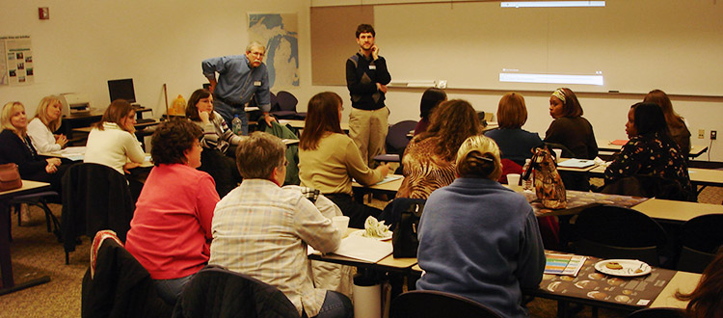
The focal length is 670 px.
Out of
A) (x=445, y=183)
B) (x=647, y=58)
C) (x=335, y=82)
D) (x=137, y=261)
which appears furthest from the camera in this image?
(x=335, y=82)

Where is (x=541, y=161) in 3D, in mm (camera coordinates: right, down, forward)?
(924, 12, 3438)

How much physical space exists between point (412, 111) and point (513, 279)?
27.1 feet

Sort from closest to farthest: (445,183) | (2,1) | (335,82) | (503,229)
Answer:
(503,229) < (445,183) < (2,1) < (335,82)

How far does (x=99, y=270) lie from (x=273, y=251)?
786mm

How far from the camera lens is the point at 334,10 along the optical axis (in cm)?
1098

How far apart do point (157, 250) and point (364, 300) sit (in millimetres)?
998

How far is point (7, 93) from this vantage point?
23.6ft

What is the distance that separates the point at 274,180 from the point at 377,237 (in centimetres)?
70

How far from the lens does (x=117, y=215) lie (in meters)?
4.55

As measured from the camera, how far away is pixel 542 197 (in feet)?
11.8

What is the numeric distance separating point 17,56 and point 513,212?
6.67m

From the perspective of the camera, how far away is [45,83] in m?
7.59

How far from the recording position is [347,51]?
10.9 m

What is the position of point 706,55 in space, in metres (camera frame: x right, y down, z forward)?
(4.35, -1.31, 8.44)

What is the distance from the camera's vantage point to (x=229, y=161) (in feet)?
19.0

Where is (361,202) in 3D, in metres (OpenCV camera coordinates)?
(0.00, 0.31, 4.69)

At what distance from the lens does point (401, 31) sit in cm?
1050

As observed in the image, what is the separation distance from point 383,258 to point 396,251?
0.07 metres

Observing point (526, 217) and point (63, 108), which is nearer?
point (526, 217)

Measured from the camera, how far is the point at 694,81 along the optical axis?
853cm

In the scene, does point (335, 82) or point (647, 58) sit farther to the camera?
point (335, 82)
